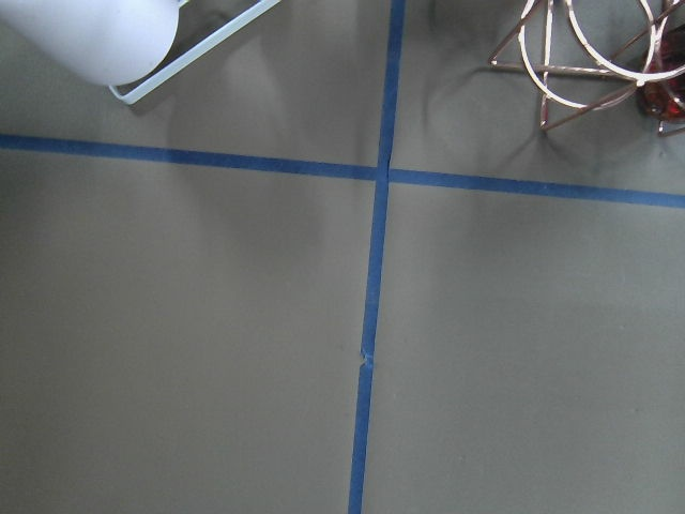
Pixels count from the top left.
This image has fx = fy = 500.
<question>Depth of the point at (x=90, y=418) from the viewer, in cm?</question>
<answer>35.8 centimetres</answer>
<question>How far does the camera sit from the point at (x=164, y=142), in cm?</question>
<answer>35.3 centimetres</answer>
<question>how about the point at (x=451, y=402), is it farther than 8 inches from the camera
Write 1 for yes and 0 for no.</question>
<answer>1</answer>
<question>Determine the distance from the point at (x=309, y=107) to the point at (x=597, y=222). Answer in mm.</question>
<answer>228 millimetres</answer>
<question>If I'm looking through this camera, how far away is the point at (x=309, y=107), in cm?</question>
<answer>35.6 centimetres</answer>
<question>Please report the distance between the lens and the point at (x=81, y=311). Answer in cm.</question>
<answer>35.5 centimetres</answer>
